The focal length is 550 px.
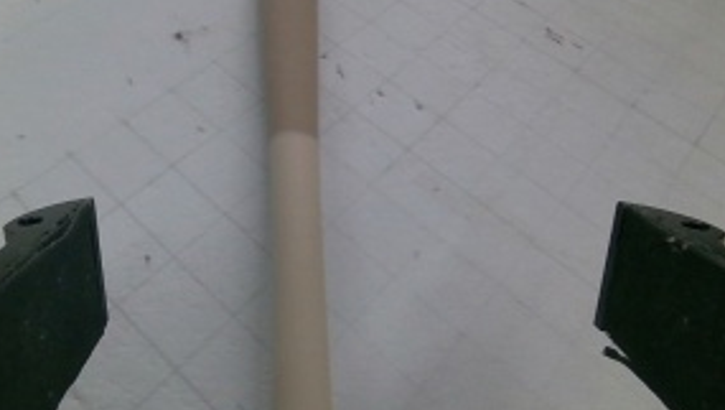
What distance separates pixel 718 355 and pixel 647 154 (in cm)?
14.3

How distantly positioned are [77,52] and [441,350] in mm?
152

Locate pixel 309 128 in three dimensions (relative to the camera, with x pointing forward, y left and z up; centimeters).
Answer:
(17.6, 1.7, 2.4)

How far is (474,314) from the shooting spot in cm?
15.6

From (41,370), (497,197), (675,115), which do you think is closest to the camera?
(41,370)

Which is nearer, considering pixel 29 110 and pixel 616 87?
pixel 29 110

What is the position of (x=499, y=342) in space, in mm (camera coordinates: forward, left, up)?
(153, -36, -37)

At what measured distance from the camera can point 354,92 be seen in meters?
0.192

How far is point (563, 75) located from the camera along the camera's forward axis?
217mm

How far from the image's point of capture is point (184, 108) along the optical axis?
0.572 feet

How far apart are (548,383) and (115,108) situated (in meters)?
0.150

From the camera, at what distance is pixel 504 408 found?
0.144m

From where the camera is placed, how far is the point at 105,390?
0.125 metres

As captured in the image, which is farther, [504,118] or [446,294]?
[504,118]

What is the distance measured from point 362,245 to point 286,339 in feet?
0.121

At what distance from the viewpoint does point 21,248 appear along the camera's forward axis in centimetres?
7.4

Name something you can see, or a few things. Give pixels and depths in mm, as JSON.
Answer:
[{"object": "handle", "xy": [296, 207], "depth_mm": 161}]

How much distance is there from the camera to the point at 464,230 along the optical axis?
170mm
